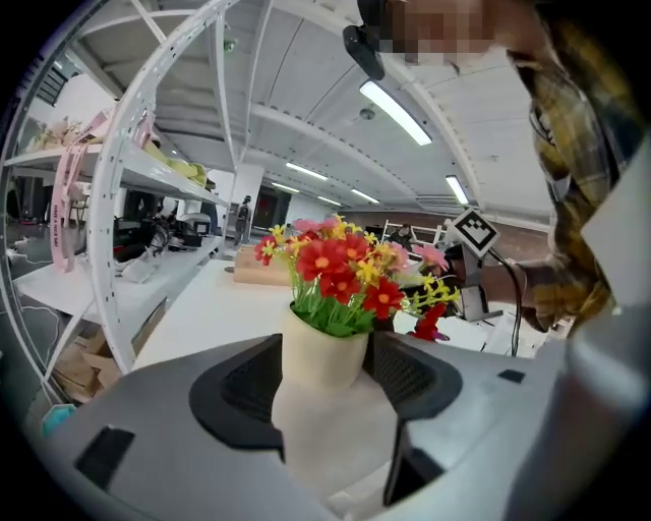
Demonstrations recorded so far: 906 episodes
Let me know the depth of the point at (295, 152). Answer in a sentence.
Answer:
The camera is separated from the point at (295, 152) by 11.7 feet.
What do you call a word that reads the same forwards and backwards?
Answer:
A palindrome
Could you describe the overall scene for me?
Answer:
This is a wide, fisheye view of a bright indoor workspace with white tables, strip lights on the ceiling and a white metal shelf on the left. A pot of red, yellow and pink flowers is in the foreground. A person in a plaid shirt stands on the right, near a device with a black-and-white square marker.
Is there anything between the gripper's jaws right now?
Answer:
Yes, a pale pot of colourful flowers sits between the jaws.
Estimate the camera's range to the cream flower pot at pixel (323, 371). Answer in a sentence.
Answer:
The distance between the camera and the cream flower pot at pixel (323, 371) comes out to 0.5 feet.
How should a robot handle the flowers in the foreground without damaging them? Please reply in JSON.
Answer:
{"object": "potted flowers", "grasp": "hold the sides of the pot", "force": "gentle but firm", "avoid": "squeezing the petals or stems", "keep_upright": true}
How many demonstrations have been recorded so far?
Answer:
906 episodes
